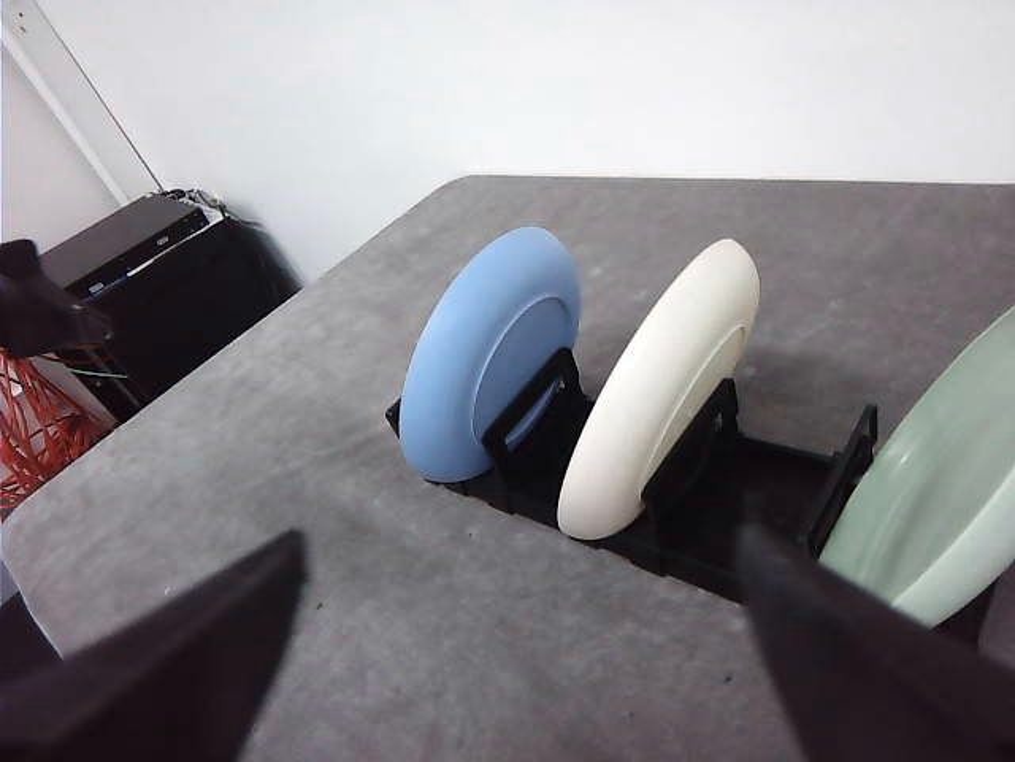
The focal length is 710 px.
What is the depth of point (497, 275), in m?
0.45
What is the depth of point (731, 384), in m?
0.46
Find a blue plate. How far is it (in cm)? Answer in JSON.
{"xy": [509, 310], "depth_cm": 45.9}
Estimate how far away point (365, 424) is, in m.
0.70
